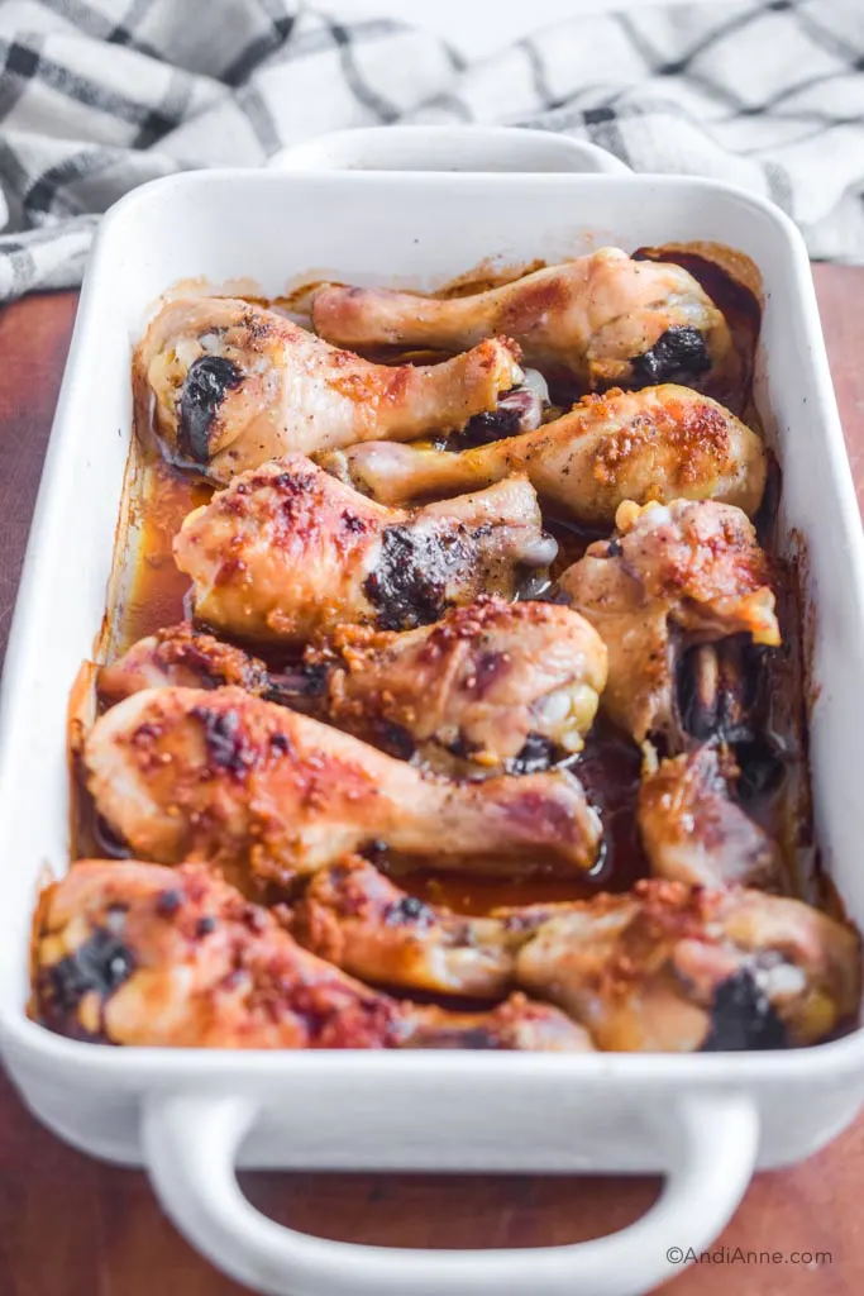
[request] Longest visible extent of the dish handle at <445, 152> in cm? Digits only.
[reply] 11.4
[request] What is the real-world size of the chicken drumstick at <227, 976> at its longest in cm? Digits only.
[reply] 12.8
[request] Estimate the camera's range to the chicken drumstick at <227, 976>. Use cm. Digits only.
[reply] 46.5
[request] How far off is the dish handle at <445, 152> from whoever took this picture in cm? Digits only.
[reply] 65.8
